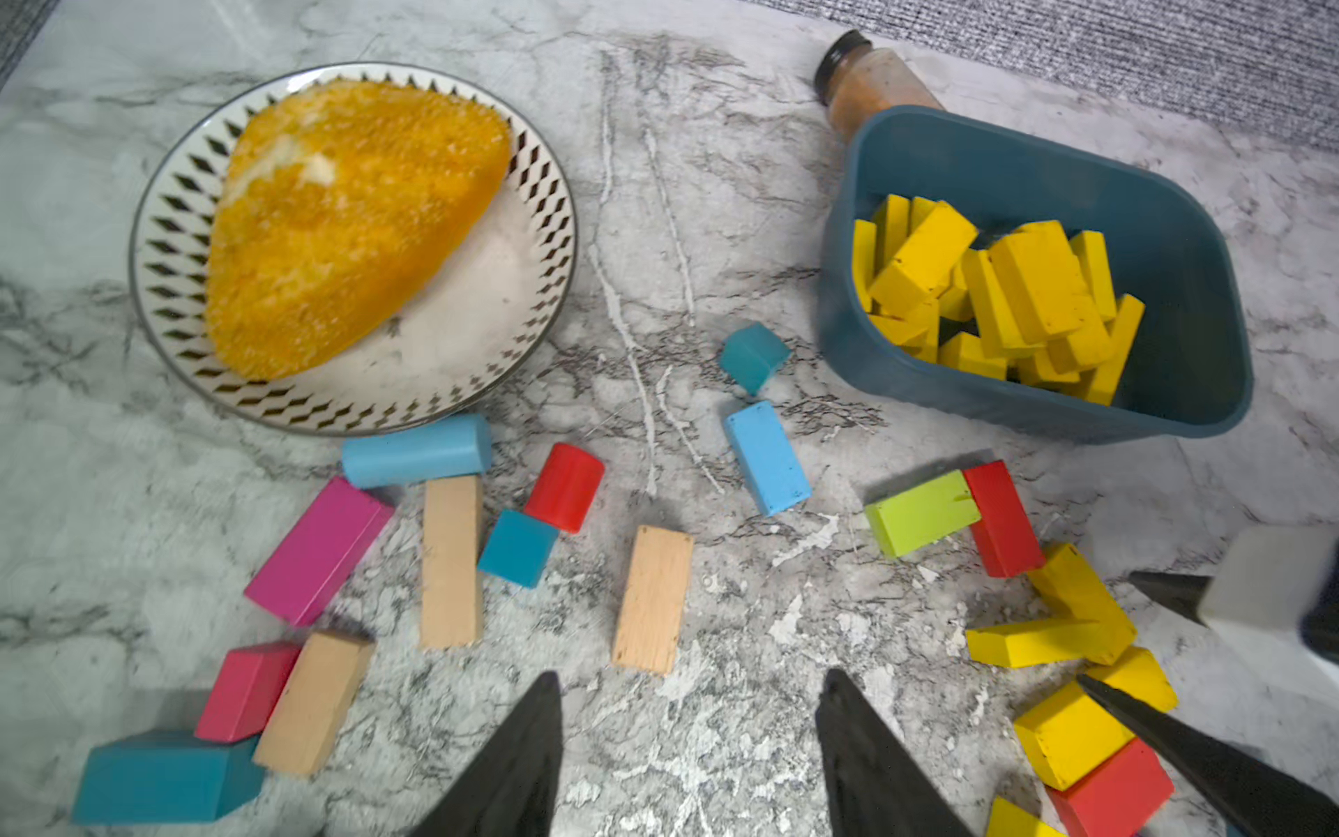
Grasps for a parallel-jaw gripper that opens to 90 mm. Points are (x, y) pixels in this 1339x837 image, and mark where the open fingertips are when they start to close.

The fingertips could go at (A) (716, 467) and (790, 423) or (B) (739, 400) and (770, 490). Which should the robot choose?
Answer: A

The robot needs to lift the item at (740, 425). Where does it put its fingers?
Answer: [[723, 478], [799, 443]]

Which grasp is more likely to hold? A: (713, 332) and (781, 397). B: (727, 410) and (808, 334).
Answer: A

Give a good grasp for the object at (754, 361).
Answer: [[726, 325], [778, 400]]

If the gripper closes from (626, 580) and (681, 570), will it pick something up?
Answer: No

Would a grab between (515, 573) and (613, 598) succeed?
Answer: No

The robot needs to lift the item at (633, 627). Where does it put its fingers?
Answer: [[602, 585], [699, 605]]

